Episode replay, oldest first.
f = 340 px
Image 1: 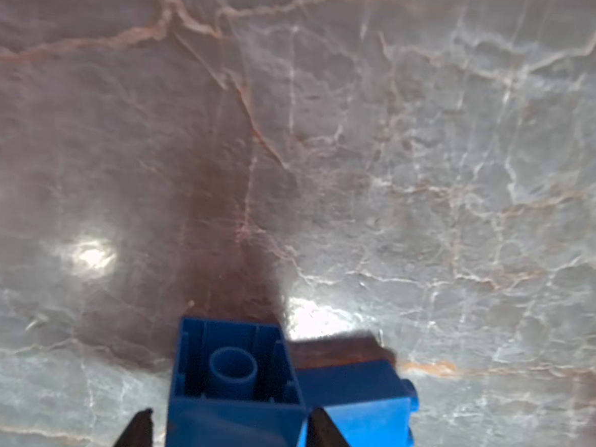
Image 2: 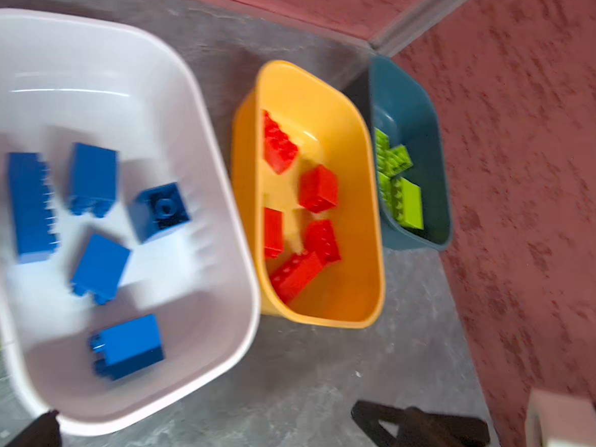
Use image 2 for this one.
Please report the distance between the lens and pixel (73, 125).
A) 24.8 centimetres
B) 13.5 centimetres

A)

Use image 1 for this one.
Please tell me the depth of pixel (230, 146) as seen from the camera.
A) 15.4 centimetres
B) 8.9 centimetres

B)

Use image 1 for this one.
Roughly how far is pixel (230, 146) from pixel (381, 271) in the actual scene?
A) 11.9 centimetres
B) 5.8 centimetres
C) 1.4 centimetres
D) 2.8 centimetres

B)

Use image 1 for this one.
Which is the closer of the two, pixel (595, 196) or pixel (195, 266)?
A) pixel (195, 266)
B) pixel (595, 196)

A)

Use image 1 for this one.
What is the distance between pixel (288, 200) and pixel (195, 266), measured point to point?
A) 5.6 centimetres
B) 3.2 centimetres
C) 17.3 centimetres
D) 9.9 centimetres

B)

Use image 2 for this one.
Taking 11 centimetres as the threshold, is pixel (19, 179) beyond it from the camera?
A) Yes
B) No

A)

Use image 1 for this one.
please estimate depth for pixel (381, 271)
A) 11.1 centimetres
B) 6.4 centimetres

A)

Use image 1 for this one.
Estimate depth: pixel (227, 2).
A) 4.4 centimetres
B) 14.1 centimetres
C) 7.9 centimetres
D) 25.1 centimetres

C)

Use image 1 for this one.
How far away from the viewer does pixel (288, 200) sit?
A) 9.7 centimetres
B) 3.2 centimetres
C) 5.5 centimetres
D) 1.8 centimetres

A)

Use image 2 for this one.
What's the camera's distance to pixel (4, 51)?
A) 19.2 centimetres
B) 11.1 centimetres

A)

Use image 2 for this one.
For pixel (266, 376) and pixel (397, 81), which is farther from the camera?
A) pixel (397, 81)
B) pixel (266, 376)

A)

